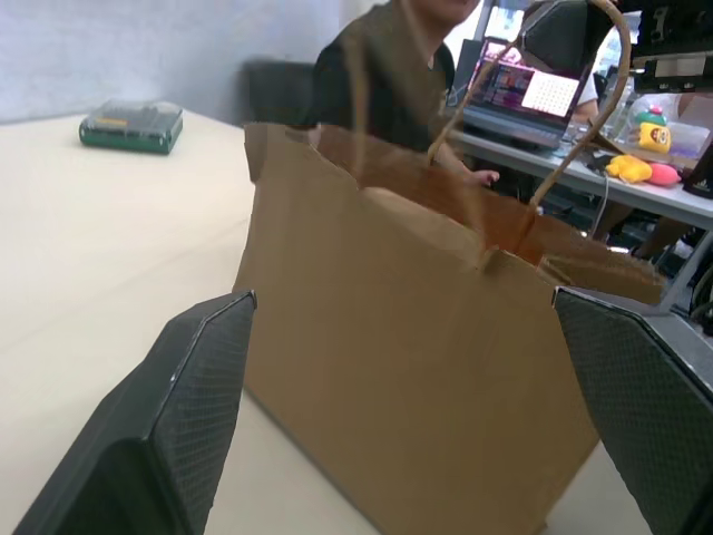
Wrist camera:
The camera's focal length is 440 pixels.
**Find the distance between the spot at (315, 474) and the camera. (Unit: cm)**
28.3

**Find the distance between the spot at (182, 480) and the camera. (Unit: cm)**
6.1

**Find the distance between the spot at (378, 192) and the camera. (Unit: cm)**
21.0

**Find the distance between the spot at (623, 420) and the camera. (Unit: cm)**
7.5

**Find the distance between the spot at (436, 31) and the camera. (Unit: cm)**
92.3

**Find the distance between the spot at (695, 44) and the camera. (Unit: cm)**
20.4

